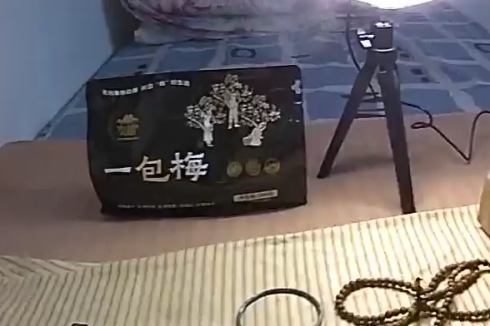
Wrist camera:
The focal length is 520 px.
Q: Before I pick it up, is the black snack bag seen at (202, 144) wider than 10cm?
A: Yep
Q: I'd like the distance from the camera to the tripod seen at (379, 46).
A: 51.9cm
